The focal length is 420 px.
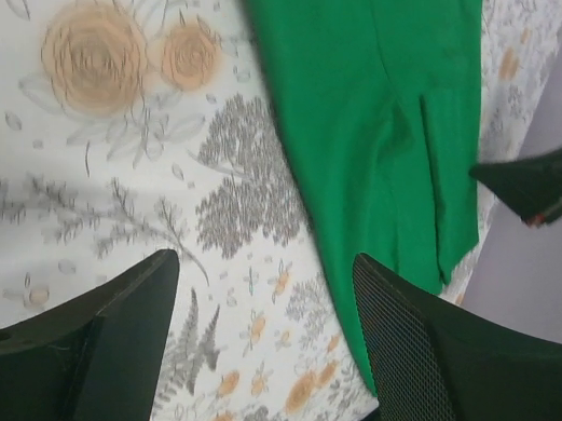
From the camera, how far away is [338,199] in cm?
29.6

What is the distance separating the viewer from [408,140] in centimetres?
34.8

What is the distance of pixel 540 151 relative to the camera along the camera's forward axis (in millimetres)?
716

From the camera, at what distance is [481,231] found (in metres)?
0.696

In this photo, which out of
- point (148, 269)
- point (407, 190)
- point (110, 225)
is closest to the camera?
point (148, 269)

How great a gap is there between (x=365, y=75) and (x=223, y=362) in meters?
0.205

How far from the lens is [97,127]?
0.158m

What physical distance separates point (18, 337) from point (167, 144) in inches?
4.85

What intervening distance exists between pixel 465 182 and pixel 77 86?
46.7 cm

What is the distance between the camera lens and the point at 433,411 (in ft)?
0.257

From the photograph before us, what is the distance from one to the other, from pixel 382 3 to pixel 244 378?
0.263 meters

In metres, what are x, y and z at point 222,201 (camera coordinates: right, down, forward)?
(-0.031, -0.005, 0.222)

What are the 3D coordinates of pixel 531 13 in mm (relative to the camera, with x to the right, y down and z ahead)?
(298, -234, 510)

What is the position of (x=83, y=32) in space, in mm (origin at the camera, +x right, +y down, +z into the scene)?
(-68, -62, 143)

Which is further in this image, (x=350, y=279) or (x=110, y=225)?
(x=350, y=279)

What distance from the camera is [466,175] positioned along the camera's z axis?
507 millimetres

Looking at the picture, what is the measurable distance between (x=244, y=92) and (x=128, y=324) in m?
0.140

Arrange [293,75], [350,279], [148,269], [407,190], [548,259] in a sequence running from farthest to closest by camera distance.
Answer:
1. [548,259]
2. [407,190]
3. [350,279]
4. [293,75]
5. [148,269]

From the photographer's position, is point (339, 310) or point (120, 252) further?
point (339, 310)

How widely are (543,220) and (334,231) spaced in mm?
324

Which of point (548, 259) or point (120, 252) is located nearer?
point (120, 252)

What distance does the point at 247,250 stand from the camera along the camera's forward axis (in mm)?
251

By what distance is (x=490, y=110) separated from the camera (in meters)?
0.516
